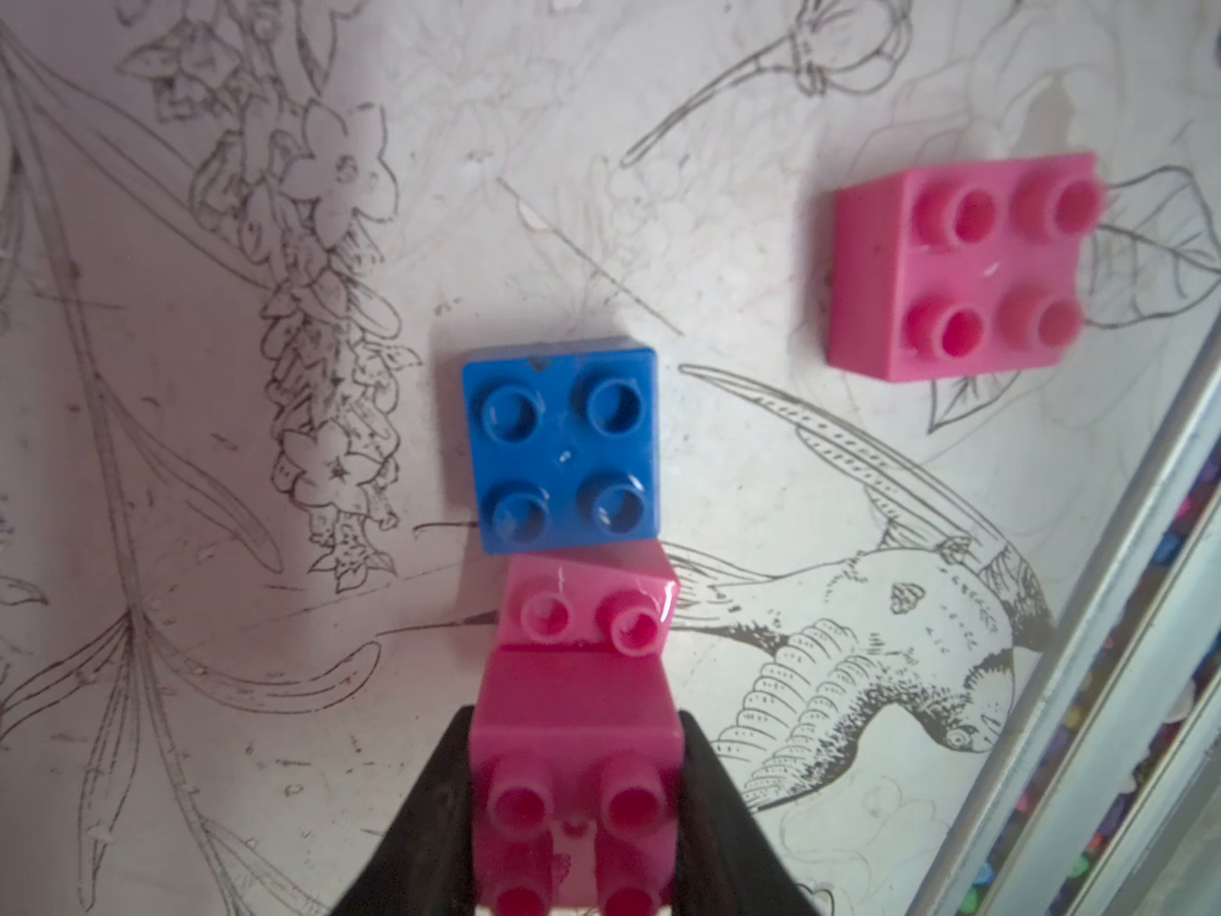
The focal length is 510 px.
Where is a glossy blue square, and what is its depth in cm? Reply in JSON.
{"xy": [563, 402], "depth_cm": 8.3}
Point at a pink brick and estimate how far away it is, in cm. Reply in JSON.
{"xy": [955, 240], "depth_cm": 7.8}
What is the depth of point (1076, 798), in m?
0.143
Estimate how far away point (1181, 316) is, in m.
0.108
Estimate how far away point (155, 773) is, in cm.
11.8
